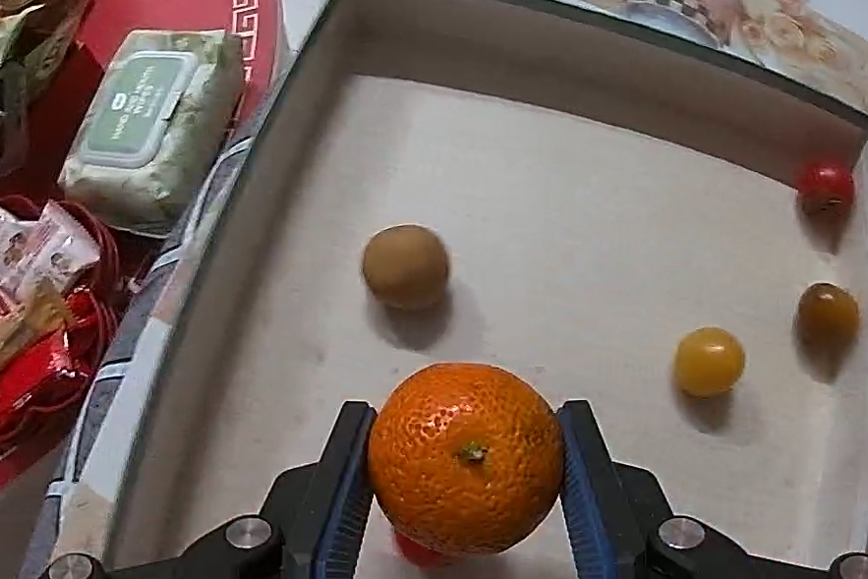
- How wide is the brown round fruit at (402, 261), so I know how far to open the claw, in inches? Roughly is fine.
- Close to 1 in.
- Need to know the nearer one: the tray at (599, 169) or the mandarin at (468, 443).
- It looks like the mandarin is nearer.
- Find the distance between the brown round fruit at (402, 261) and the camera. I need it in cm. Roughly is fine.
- Roughly 17 cm from the viewpoint.
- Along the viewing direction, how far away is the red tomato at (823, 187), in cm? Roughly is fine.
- 20 cm, roughly.
